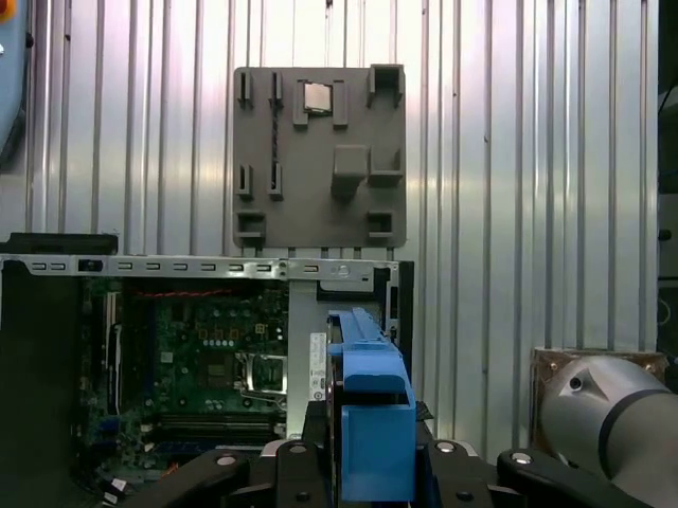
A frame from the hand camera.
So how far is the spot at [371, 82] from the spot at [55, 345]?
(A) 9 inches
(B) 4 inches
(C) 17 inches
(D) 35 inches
C
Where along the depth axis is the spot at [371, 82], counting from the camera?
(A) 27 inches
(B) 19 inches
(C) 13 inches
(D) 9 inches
B
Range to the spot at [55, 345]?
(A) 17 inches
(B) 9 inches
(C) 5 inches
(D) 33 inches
A
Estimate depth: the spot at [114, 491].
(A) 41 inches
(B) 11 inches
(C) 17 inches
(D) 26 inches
C
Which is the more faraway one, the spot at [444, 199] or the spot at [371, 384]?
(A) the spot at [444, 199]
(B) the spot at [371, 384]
A
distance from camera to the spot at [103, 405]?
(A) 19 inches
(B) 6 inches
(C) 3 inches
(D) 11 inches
A
